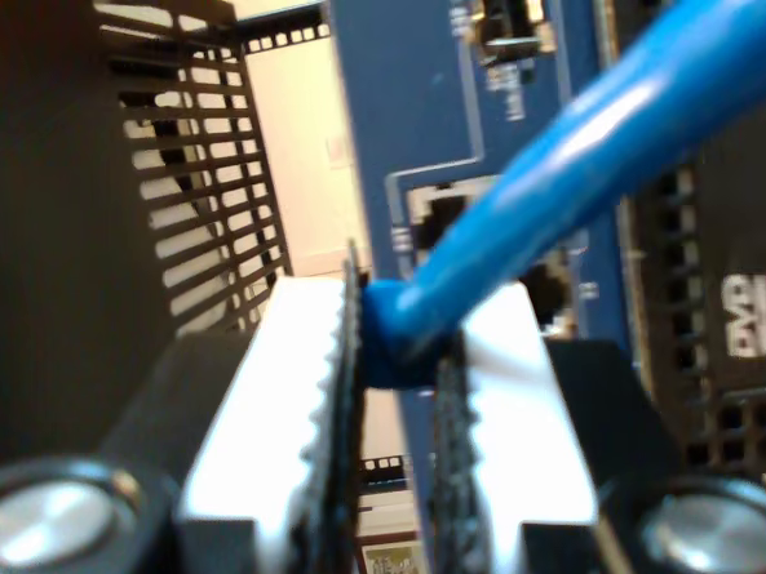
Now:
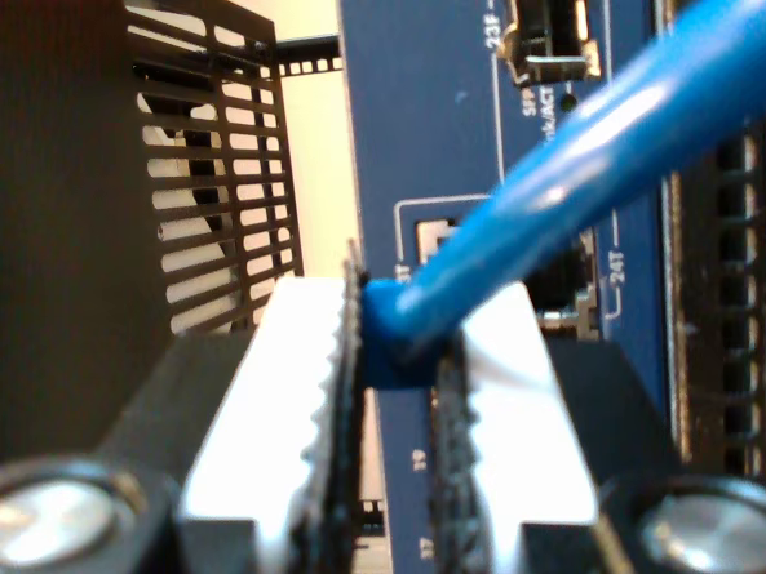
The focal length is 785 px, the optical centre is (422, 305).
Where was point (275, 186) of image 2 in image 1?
[252, 165]
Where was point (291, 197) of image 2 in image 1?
[267, 175]
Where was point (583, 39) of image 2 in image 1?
[536, 20]
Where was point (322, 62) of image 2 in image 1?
[281, 37]
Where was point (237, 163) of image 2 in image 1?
[213, 147]
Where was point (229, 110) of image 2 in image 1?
[201, 96]
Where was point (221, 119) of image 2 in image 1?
[195, 106]
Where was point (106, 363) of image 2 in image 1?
[116, 347]
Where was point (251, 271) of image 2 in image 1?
[238, 250]
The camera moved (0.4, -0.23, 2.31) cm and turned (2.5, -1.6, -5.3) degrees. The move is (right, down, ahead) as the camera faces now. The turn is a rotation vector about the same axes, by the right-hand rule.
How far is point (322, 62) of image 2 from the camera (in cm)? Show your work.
Match in image 1: (281, 37)
Lens distortion: small
Without the rotation = (281, 37) rotated by (-2.5, 1.6, 5.3) degrees = (329, 65)
Shift in x = 329 - 322 = 7 px, too small to triangulate
Estimated depth: about 76.6 cm
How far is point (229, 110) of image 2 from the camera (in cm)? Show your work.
Match in image 1: (201, 96)
Lens distortion: small
Without the rotation = (201, 96) rotated by (-2.5, 1.6, 5.3) degrees = (245, 115)
Shift in x = 245 - 229 = 16 px
Pixels from centre = 245 - 422 = -177 px
Depth = (focal length * move right - pixels from centre * move ahead) / shift = (785 * 0.4 - (-177) * 2.31) / 16 = (314 - (-408.87)) / 16 = 722.87 / 16 = 45.2 cm
